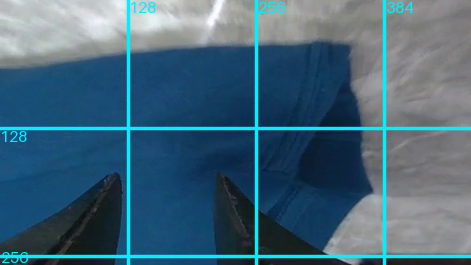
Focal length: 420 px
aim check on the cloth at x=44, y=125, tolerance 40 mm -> No.
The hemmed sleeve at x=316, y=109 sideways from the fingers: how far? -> 61 mm right.
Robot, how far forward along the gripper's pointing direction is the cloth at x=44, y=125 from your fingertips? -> 50 mm.
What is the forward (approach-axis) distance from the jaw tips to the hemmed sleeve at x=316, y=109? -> 37 mm.
